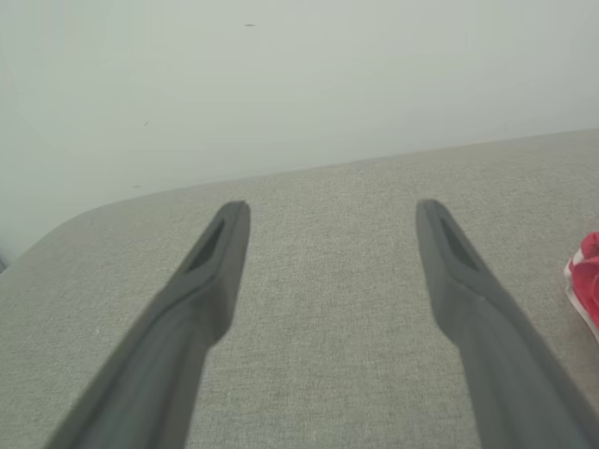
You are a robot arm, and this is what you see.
depth of the surface at (583, 34)
Answer in m. A rough figure will do. -> 0.56 m
If you measured from the camera, how much farther would the surface at (4, 265) be than the surface at (360, 291) (m)? A rough figure will do. -> 0.65 m
Depth of the surface at (100, 396) from the viewer (m)? A rough figure will do. -> 0.07 m
Is it the case that the surface at (342, 268) is closer to the camera than the surface at (5, 121)? (yes/no) -> yes
The surface at (492, 197) is how far from the camera (m)? A rough figure will do. -> 0.36 m
